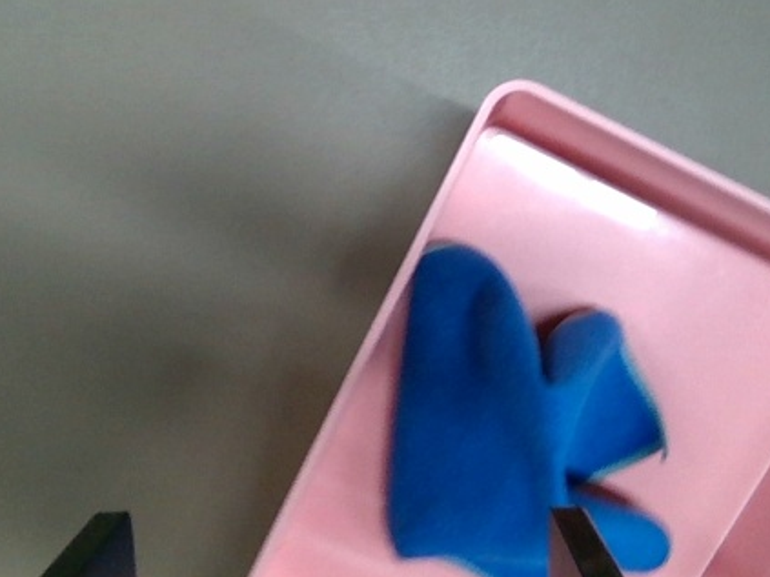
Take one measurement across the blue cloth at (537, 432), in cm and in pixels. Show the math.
Real span ≈ 14.0 cm
Endpoints: (395, 417), (663, 447)
Span in the image = sqrt((663 - 395)^2 + (447 - 417)^2) = 270 px
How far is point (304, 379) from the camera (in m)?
0.38
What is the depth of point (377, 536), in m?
0.39
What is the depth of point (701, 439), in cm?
37.3
